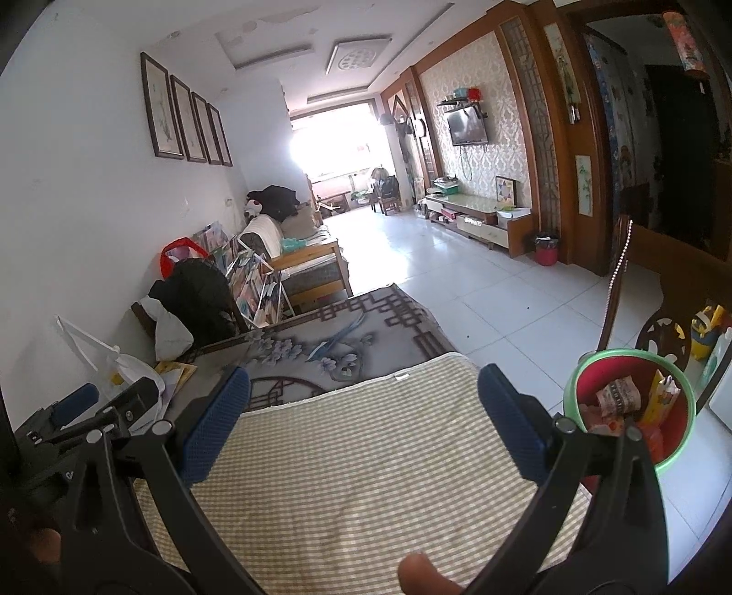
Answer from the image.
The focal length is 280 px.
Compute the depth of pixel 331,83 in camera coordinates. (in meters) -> Around 3.46 m
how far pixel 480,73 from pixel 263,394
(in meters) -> Around 3.22 m
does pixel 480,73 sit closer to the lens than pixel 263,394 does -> No
